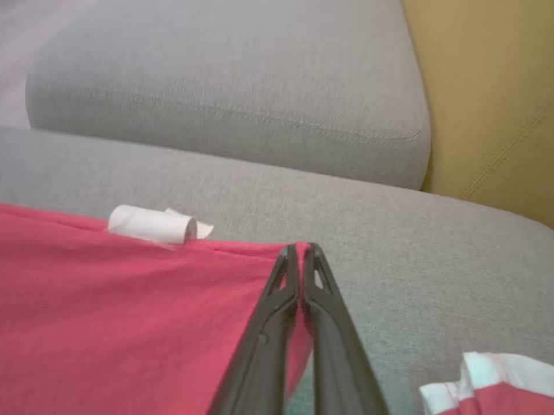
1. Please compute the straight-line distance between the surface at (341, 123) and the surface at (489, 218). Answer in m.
About 0.186 meters
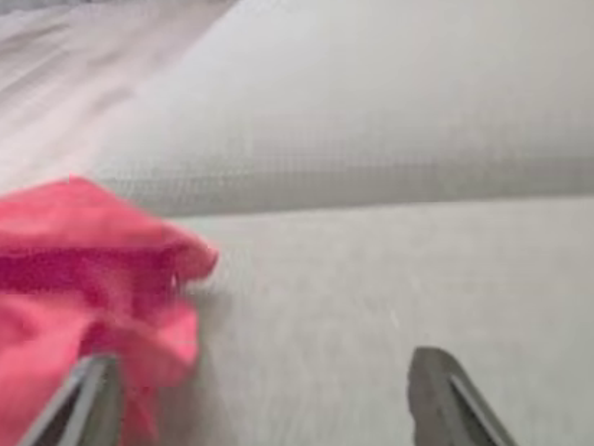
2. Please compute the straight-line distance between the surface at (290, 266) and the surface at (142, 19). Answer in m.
About 2.960 meters
